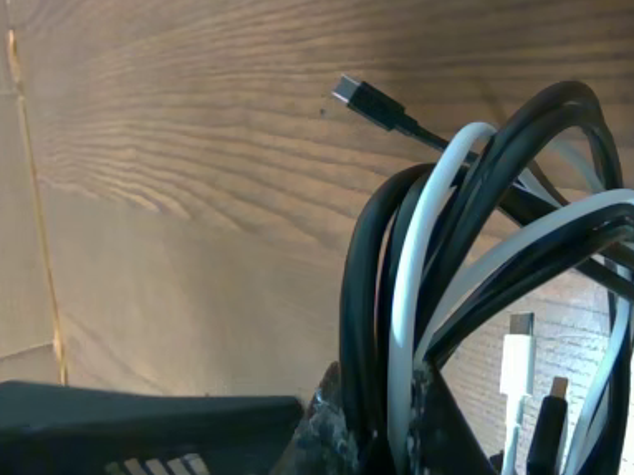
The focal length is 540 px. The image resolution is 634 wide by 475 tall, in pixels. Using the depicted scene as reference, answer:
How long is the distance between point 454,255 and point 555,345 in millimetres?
134

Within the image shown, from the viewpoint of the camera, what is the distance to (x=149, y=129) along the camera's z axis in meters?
0.463

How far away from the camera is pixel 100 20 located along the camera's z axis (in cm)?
50.9

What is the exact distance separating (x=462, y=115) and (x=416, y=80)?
1.14 inches

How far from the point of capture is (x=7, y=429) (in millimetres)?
127

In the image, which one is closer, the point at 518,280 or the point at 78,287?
the point at 518,280

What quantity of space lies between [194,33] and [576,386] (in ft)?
1.058

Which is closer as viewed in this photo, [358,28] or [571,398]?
[571,398]

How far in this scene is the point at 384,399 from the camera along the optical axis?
0.078 meters

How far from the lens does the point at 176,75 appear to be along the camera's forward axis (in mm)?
406

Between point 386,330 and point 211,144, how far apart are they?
324mm

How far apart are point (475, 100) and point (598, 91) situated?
4.9cm

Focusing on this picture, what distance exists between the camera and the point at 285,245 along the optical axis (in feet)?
1.085

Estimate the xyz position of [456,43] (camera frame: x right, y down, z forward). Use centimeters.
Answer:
(5.6, -7.7, 20.7)

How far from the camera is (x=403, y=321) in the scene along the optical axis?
78 mm

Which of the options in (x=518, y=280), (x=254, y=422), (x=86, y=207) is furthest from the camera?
(x=86, y=207)

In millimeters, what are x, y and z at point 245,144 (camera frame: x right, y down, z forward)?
(-44, -59, 347)

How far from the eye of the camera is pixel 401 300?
0.079 meters

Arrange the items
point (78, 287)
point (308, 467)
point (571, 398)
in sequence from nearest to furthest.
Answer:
point (308, 467) → point (571, 398) → point (78, 287)

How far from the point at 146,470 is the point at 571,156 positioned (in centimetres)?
15.6

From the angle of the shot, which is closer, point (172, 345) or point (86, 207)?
point (172, 345)

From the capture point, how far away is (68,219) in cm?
72.1

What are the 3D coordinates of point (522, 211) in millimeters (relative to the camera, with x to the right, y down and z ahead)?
(43, -6, 110)
